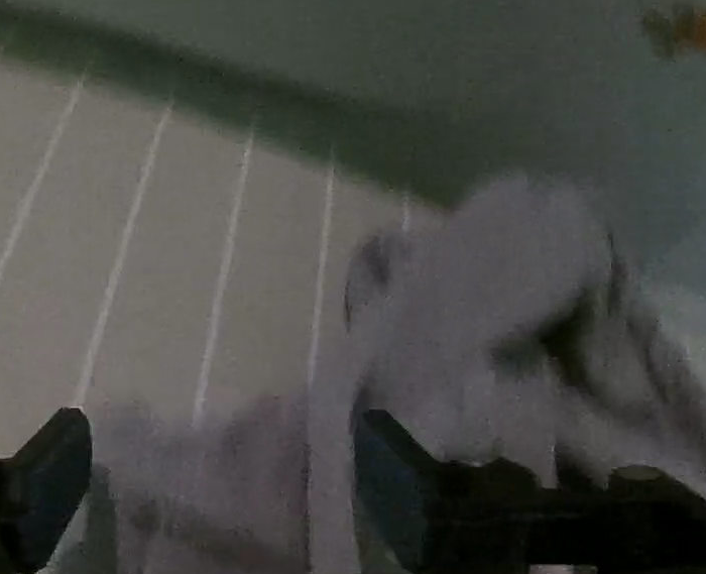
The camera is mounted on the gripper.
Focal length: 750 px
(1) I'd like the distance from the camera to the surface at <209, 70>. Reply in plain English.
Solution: I'd say 13.1 inches.
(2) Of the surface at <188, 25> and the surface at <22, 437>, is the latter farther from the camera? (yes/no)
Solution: No.
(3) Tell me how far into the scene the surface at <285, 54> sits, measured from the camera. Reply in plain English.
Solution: I'd say 12.8 inches.
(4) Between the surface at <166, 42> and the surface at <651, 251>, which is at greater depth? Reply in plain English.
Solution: Looks like the surface at <651, 251>.
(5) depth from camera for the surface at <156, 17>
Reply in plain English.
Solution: Estimated at 12.0 inches.
